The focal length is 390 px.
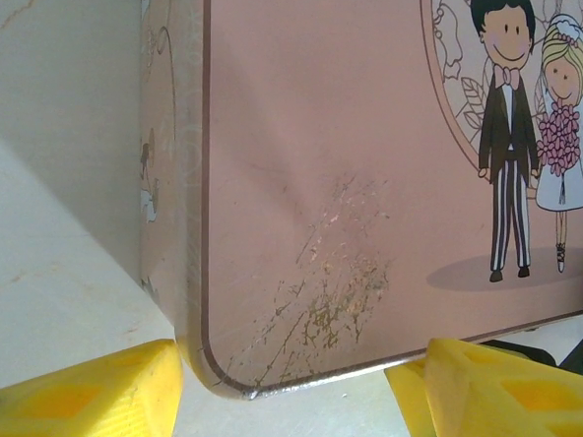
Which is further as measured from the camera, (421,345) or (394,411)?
(394,411)

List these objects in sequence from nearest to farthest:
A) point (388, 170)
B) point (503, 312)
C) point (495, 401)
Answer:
point (495, 401) → point (388, 170) → point (503, 312)

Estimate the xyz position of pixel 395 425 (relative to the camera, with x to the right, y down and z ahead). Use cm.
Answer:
(5.8, 11.7, 21.7)

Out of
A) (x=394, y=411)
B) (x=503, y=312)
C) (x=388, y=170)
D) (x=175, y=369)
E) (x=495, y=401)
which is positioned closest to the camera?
(x=495, y=401)

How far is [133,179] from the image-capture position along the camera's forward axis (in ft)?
0.482

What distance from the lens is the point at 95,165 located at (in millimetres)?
141

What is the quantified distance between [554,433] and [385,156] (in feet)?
0.257

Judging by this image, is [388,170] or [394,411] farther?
[394,411]

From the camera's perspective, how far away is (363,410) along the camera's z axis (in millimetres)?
205

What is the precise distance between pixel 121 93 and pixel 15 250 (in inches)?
2.61

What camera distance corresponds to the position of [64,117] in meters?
0.135

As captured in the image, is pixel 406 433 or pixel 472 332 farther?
pixel 406 433

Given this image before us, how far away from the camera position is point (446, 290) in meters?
0.126

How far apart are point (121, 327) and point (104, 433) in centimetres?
9.2

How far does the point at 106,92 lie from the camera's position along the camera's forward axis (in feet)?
0.465

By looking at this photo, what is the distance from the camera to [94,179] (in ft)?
0.461

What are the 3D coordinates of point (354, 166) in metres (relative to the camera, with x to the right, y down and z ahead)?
(0.018, -0.015, 0.109)

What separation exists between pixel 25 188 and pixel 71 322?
49 millimetres

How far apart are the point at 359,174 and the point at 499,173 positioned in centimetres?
6.6

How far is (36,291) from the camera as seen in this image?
5.25 inches

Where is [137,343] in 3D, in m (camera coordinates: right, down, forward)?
(-0.059, 0.048, 0.149)

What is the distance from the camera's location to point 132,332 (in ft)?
0.487

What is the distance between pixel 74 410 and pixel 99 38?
0.419 feet
